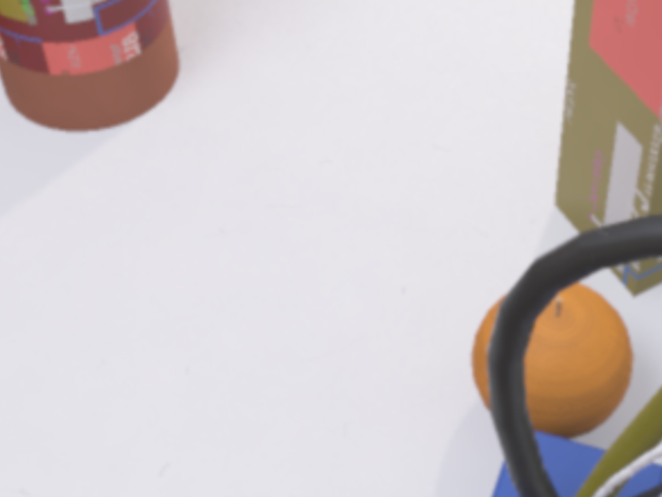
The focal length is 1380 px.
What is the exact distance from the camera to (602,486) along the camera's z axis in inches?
19.52

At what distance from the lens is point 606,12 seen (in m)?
0.553

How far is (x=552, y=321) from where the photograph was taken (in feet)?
1.825

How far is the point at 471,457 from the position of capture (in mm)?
593

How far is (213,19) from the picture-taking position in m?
0.777

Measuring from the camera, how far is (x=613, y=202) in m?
0.617

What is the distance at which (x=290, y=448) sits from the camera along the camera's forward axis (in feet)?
1.976
